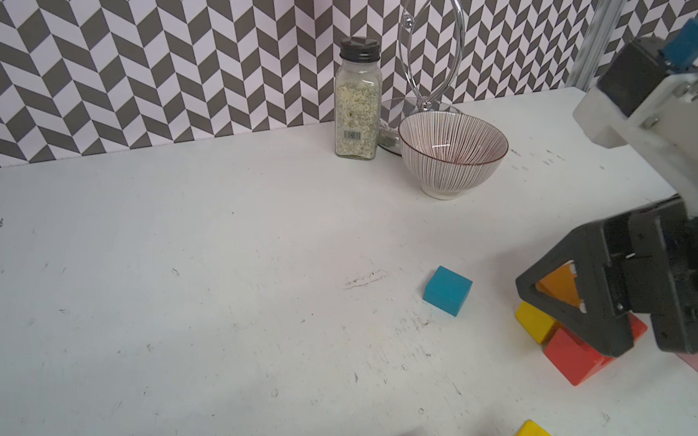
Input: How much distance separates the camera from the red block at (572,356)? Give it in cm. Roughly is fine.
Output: 22 cm or so.
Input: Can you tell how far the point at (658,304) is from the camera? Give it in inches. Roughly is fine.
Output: It's 6 in away.
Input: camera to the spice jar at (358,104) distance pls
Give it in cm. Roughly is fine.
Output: I'd estimate 40 cm.
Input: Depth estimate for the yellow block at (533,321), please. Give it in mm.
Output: I'd estimate 244 mm.
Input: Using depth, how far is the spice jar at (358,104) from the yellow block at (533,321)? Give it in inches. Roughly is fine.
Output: Somewhere around 11 in.
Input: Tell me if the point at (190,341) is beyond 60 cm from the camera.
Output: no
